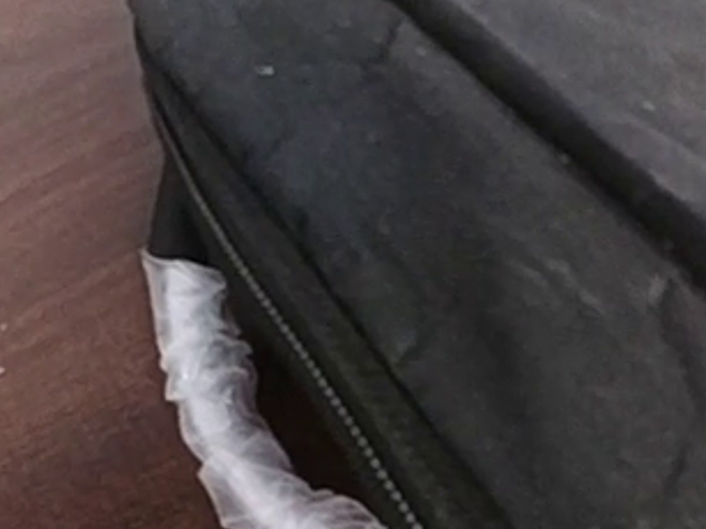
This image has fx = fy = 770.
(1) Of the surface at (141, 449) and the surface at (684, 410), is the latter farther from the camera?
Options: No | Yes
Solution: No
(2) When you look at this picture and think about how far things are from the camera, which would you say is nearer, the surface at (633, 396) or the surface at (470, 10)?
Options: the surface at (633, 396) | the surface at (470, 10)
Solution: the surface at (633, 396)
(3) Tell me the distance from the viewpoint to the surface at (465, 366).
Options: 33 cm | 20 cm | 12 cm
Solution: 12 cm
